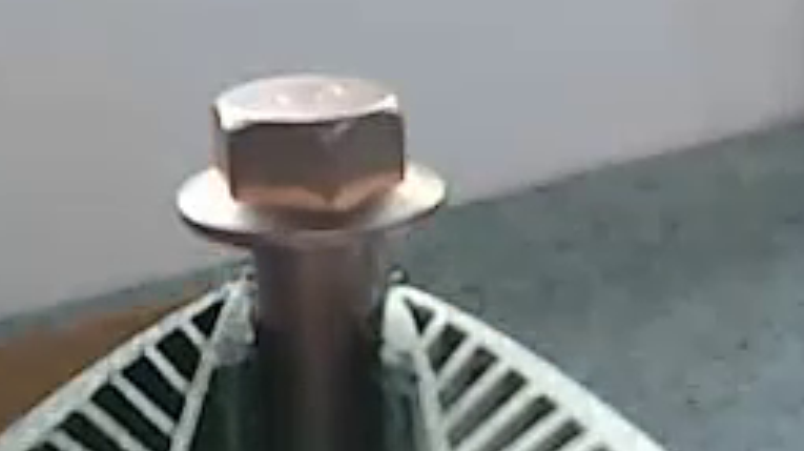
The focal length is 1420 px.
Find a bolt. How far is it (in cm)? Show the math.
Location: (313, 149)
Endpoints: (215, 146), (405, 146)
Apparent span = 405 - 215 = 190 px
True span ≈ 1.6 cm
Depth = focal length * true span / apparent span = 1420 * 1.6 / 190 = 12.0 cm
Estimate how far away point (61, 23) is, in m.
0.505
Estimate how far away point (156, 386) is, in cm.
11.8
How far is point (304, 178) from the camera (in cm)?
11.5
